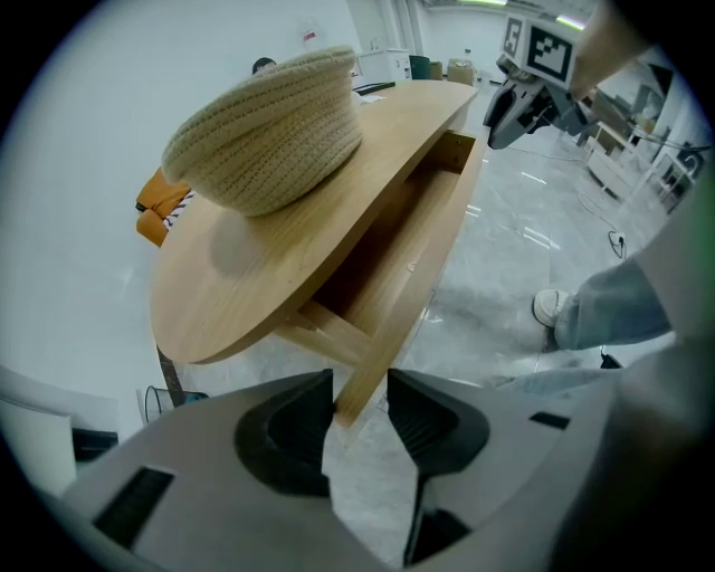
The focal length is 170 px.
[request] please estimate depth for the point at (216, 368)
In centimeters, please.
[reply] Roughly 57.0 centimeters
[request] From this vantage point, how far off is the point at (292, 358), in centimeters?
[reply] Roughly 51.4 centimeters
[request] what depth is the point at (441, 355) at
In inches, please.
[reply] Roughly 17.3 inches
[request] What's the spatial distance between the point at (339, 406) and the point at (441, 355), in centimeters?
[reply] Roughly 45.1 centimeters
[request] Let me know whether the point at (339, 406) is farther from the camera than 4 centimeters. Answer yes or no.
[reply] Yes
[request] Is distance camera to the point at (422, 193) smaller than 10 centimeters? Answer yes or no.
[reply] No
